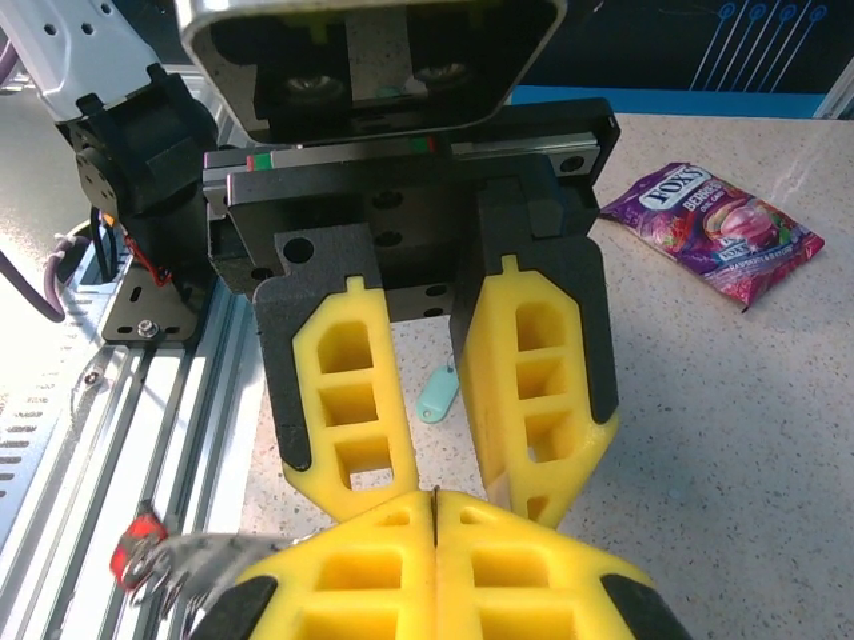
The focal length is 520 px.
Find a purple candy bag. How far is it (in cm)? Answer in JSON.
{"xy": [734, 239], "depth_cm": 44.8}
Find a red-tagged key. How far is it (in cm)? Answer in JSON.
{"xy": [147, 532], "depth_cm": 31.0}
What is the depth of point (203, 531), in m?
0.318
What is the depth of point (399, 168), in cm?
11.9
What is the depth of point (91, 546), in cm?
30.7
